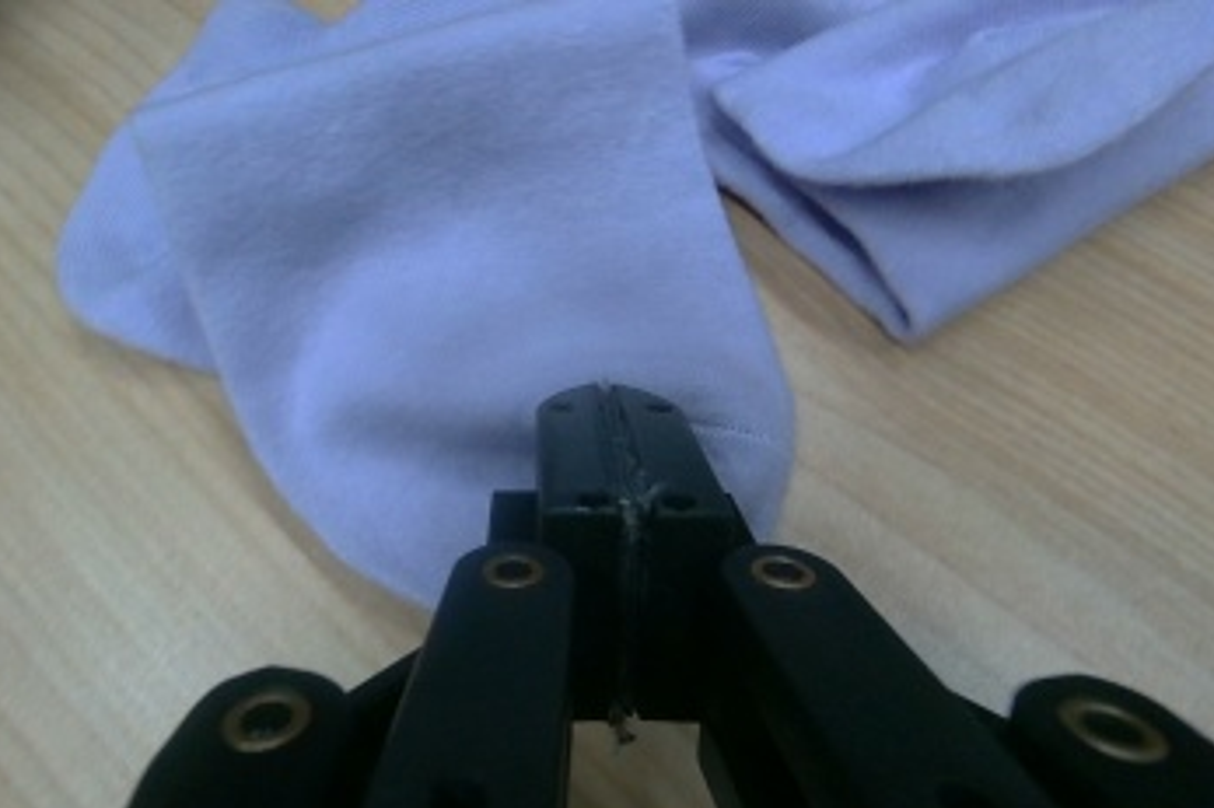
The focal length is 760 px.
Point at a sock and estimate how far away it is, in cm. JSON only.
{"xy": [439, 211], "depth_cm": 10.1}
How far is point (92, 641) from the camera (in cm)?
10.8
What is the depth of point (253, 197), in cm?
10.8
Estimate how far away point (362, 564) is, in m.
0.10
